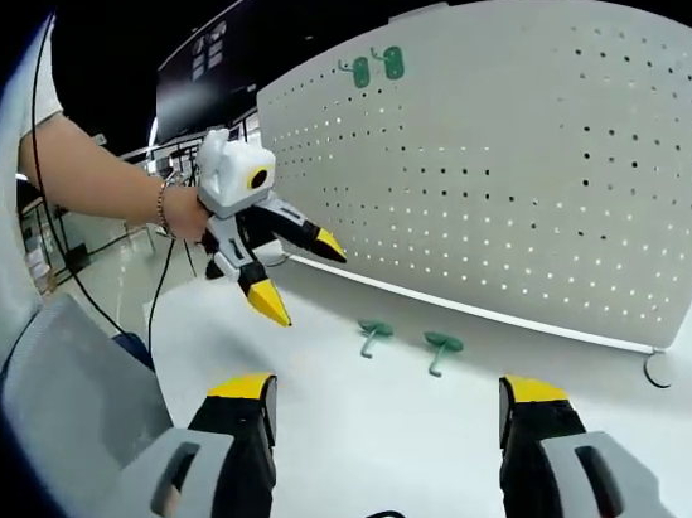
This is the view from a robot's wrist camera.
1. How far does the white pegboard at [519, 172] lie from the point of view of this shot in inches?
I'd say 8.2 in.
2. So is pixel [368, 38] further from the camera than 19 in, would you say? Yes or no?
no
3. How far does the camera sit from pixel [416, 235] in inches?
Approximately 13.0 in.
4. How far into the scene is pixel [516, 286], counting from the camera in inches?
10.0 in.
